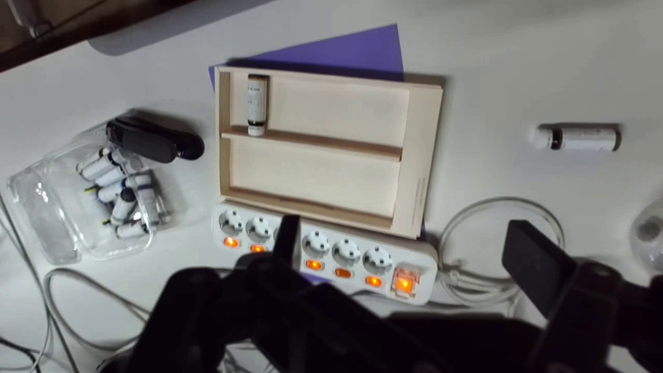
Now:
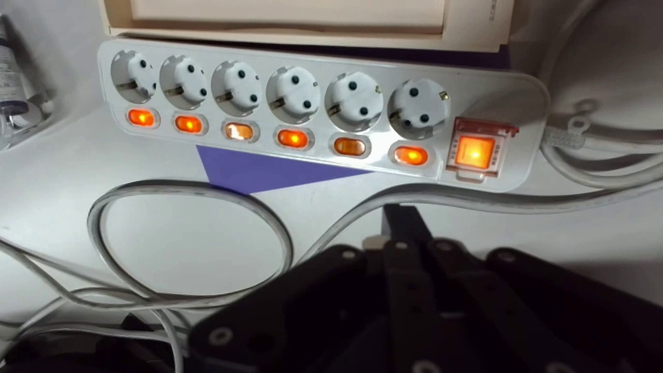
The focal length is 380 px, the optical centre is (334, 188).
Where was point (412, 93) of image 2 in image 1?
[376, 249]
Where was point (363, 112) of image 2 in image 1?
[351, 253]
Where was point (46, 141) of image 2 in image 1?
[160, 237]
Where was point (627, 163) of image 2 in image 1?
[483, 291]
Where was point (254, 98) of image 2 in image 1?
hidden
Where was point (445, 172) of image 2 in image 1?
[390, 291]
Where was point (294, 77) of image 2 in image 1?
[316, 233]
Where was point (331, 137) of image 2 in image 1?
[333, 267]
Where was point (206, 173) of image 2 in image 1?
hidden
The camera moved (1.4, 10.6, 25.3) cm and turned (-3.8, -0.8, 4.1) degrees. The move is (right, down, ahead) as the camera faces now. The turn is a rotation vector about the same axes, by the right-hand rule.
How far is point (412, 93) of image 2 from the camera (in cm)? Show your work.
In image 1: (376, 249)
Lens distortion: small
With the camera's turn undone = (376, 249) rotated by (3.8, 0.8, -4.1) degrees = (384, 220)
Shift in y = 220 − 93 = 127 px
Pixels from centre = 220 − 188 = 32 px
Depth = (focal length × move down − pixels from centre × move ahead) ÷ shift = (380 × 10.6 − 32 × 25.3) ÷ 127 = (4028 − 809.6) ÷ 127 = 3218.4 ÷ 127 = 25.3 cm
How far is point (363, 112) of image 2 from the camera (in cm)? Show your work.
In image 1: (351, 253)
Lens distortion: small
With the camera's turn undone = (351, 253) rotated by (3.8, 0.8, -4.1) degrees = (360, 226)
Shift in y = 226 − 112 = 114 px
Pixels from centre = 226 − 188 = 38 px
Depth = (focal length × move down − pixels from centre × move ahead) ÷ shift = (380 × 10.6 − 38 × 25.3) ÷ 114 = (4028 − 961.4) ÷ 114 = 3066.6 ÷ 114 = 26.9 cm
